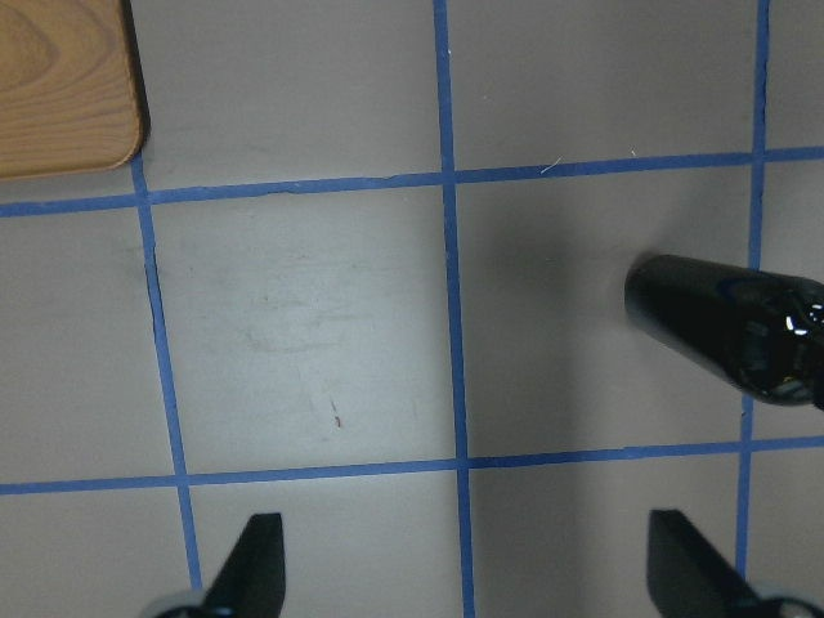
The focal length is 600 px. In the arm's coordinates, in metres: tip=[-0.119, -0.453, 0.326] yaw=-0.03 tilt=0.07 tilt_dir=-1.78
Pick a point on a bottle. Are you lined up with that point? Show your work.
Bottle: pixel (748, 322)
Going straight down, the gripper lands at: (435, 312)
Error right in the image ≈ 0.160 m
Error up in the image ≈ 0.025 m
Image right, in the arm's axes = (cos(yaw), sin(yaw)) = (cos(-0.03), sin(-0.03)) = (1.000, -0.030)
Image up, in the arm's axes = (-sin(yaw), cos(yaw)) = (0.030, 1.000)
Move = error right × image right + error up × image up = 0.160 × (1.000, -0.030) + 0.025 × (0.030, 1.000) = (0.161, 0.020) m
Target = tip + move = (-0.119, -0.453) + (0.161, 0.020) = (0.042, -0.433) m
Distance to move = √(0.161² + 0.020²) = 0.162 m
Lined up (within 0.02 m)? 0.162 ≥ 0.02, so no
